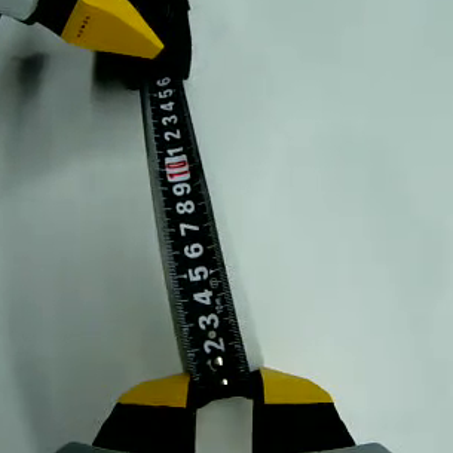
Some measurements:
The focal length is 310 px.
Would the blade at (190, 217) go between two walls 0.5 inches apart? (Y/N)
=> N
